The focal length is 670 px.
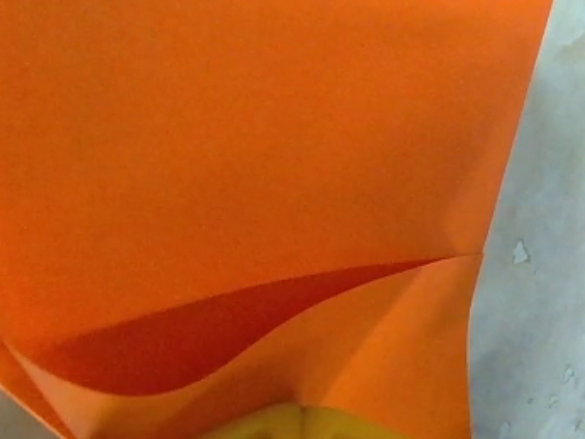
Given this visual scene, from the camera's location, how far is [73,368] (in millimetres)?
66

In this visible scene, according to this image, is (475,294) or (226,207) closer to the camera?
(226,207)

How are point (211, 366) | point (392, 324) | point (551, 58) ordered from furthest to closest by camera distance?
point (551, 58), point (392, 324), point (211, 366)

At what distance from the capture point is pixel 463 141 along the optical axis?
4.35 inches

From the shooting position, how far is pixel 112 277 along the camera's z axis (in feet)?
0.217

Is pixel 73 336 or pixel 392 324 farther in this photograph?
pixel 392 324

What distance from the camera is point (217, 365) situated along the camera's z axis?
0.081 metres

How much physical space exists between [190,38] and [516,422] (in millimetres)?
155

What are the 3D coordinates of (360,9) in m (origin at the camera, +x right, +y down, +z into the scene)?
(0.008, -0.026, 0.082)

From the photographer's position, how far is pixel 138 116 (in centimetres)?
6.3

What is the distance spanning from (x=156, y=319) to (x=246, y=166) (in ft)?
0.064

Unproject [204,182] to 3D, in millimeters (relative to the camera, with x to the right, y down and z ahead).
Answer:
(-9, -4, 71)

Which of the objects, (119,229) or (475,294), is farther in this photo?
(475,294)

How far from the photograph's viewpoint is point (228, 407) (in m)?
0.084

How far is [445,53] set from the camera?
3.90 inches

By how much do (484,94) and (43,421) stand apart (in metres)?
0.084

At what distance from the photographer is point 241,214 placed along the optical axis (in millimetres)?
77

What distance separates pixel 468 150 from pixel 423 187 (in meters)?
0.014

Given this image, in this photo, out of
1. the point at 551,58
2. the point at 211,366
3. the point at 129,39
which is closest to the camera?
the point at 129,39

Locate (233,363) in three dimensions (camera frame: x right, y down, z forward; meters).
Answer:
(-0.007, 0.018, 0.083)

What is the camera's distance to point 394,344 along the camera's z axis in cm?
11.0

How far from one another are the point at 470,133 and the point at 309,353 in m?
0.047
